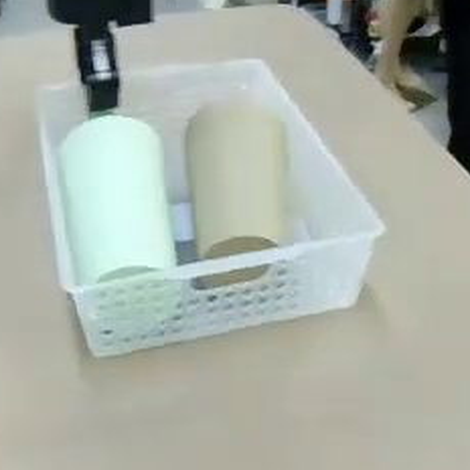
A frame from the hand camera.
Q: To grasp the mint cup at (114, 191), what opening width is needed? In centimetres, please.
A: 7.5 cm
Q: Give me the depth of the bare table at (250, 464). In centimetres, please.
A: 42.7 cm
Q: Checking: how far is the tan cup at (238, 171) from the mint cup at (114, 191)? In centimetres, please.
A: 8.8 cm
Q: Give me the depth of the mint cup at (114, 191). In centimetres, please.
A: 50.0 cm
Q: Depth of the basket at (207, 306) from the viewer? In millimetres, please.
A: 485 mm
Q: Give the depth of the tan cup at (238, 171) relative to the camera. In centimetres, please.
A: 51.5 cm
